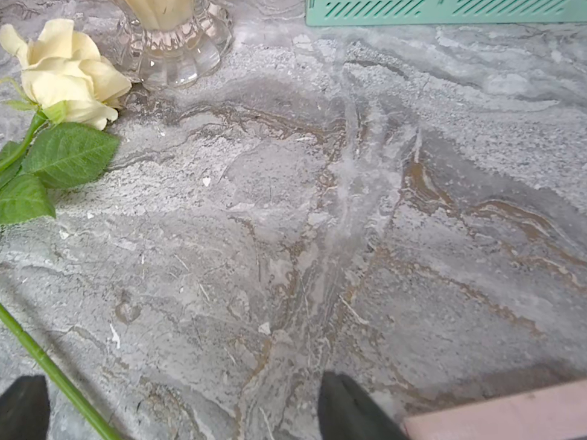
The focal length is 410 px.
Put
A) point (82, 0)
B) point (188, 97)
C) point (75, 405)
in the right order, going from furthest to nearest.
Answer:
point (82, 0)
point (188, 97)
point (75, 405)

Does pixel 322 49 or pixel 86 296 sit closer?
pixel 86 296

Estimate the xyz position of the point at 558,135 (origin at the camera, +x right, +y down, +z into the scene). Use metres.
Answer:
(0.144, -0.048, 0.272)

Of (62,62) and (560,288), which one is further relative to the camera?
(560,288)

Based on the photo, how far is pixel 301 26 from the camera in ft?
0.976

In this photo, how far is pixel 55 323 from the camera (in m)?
0.213

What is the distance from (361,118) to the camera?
27.2cm

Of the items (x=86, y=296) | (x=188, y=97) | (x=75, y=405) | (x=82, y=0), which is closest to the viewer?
(x=75, y=405)

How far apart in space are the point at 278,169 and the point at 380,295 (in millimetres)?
85

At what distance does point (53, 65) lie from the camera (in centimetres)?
21.1

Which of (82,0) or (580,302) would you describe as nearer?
(580,302)

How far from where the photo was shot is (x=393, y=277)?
237 mm

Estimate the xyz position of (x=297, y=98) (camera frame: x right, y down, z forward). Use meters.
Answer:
(0.001, -0.077, 0.275)

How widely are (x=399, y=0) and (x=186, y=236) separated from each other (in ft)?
0.659

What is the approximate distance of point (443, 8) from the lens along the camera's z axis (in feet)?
0.936

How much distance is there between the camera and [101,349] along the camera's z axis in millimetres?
211

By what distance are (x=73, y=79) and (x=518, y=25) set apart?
29.1cm

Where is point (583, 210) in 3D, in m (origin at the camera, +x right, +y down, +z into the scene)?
(0.143, -0.008, 0.257)

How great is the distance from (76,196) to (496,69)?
0.919ft

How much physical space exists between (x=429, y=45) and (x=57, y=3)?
30.2 centimetres

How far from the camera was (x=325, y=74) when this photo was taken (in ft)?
0.929

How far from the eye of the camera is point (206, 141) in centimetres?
26.0

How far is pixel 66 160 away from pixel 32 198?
1.54 inches
